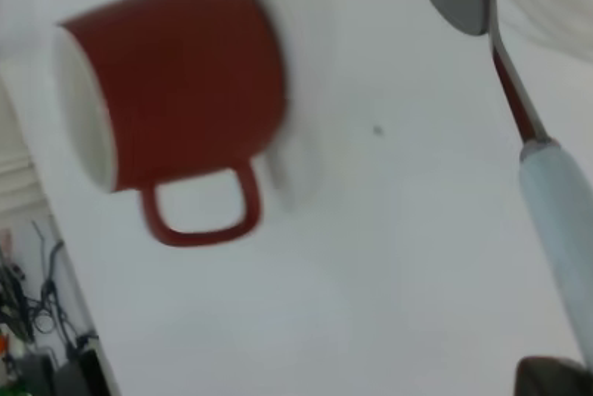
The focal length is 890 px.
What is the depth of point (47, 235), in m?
1.427
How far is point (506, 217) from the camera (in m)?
0.303
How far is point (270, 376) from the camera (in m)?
0.540
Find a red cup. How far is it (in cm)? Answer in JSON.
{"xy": [170, 73], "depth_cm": 37.8}
